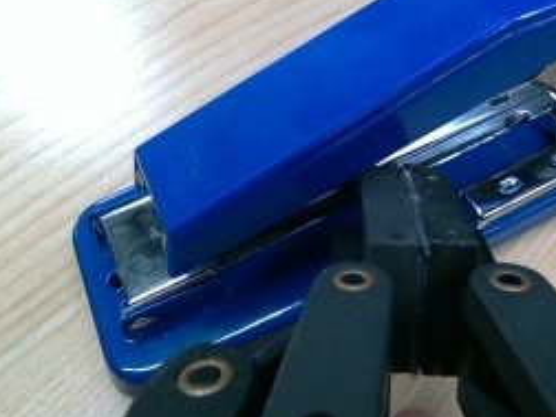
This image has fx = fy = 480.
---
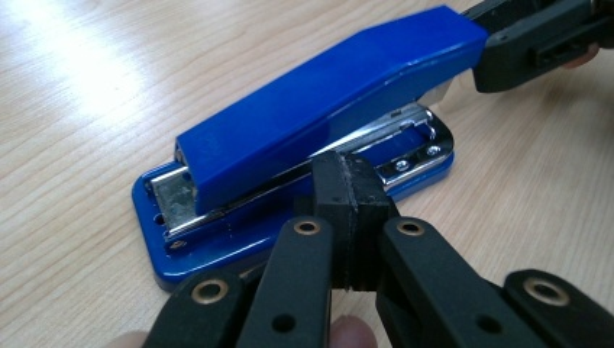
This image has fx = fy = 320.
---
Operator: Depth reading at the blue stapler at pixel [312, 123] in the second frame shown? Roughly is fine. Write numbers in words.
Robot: nine centimetres
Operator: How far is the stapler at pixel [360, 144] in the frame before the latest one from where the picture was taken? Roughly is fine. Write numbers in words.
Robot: nine centimetres
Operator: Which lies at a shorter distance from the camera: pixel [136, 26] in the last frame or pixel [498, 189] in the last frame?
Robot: pixel [498, 189] in the last frame
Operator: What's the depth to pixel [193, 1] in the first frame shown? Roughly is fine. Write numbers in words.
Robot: nineteen centimetres
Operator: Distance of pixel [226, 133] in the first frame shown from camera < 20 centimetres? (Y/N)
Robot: Y
